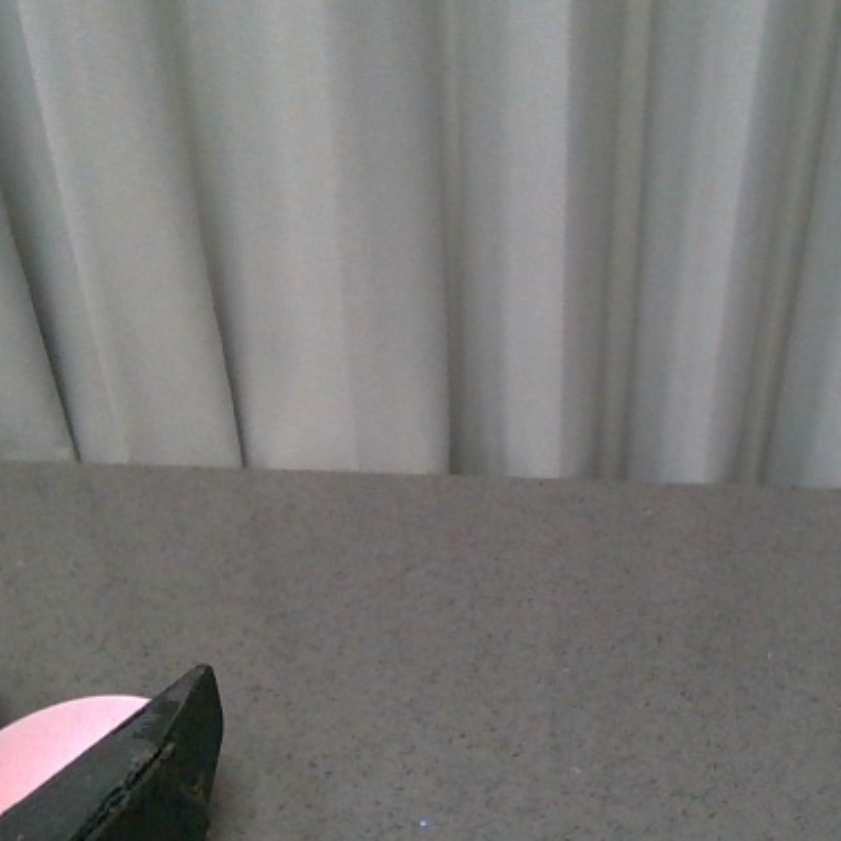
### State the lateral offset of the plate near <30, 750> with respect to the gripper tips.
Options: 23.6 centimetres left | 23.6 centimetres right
23.6 centimetres left

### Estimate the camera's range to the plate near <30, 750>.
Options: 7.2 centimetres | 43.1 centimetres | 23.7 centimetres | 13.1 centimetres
43.1 centimetres

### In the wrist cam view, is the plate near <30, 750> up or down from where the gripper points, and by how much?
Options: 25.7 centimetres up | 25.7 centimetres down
25.7 centimetres down

